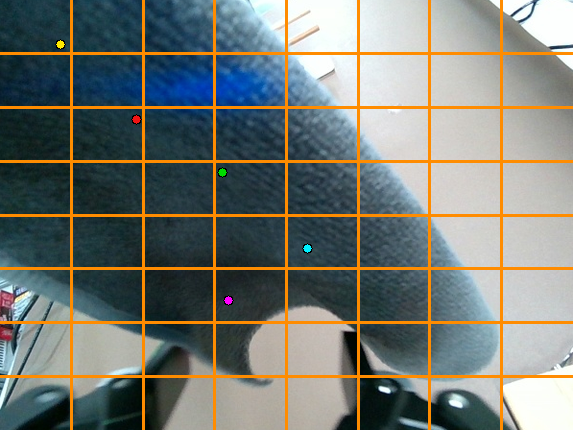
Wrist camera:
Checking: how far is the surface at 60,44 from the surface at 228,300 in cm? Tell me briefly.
About 9.9 cm, straight-line.
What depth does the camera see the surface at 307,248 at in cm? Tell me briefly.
That's 10.5 cm.
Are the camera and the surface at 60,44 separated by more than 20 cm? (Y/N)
N.
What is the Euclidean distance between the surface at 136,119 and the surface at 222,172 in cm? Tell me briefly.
Around 2.3 cm, point to point.
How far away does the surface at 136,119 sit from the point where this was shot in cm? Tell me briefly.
Approximately 8.4 cm.
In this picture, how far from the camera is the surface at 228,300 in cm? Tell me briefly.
Depth: 14.2 cm.
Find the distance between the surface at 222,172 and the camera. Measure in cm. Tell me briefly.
About 9.2 cm from the camera.
